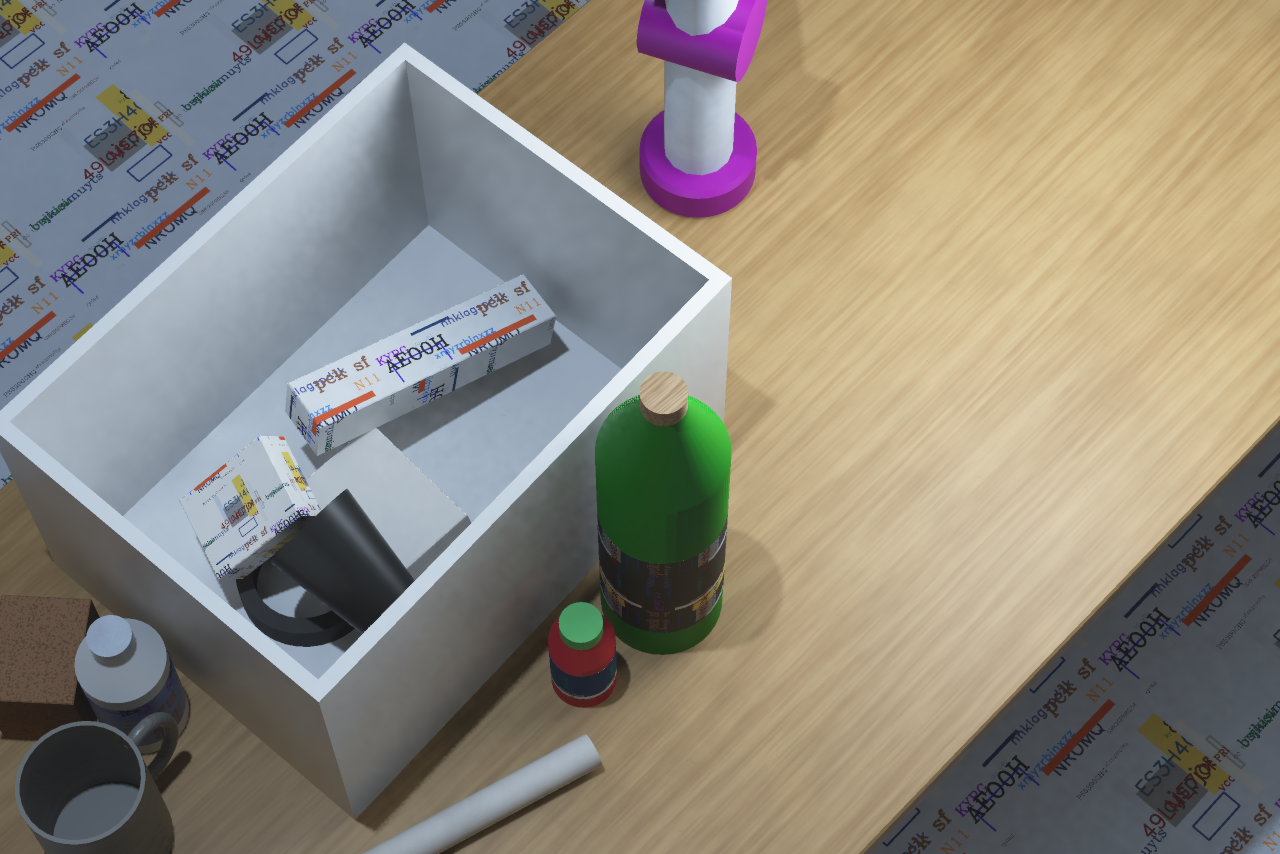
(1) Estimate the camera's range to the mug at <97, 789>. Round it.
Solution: 1.8 m
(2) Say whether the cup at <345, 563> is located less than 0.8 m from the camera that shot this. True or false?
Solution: False
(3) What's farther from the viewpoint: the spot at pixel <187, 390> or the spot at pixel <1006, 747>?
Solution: The spot at pixel <1006, 747>
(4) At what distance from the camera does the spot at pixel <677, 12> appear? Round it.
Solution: 1.8 m
